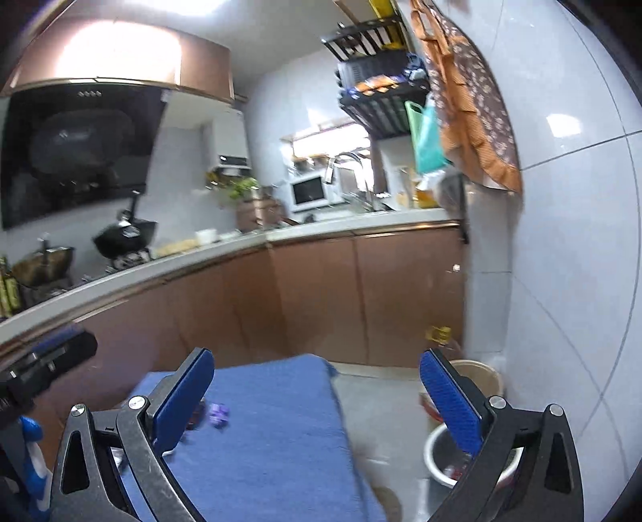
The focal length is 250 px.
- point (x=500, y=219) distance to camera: 58.5 cm
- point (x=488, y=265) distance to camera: 64.5 cm
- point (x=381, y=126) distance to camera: 110.4 cm
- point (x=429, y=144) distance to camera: 60.3 cm
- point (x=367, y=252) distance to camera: 101.0 cm
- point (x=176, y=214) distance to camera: 129.3 cm
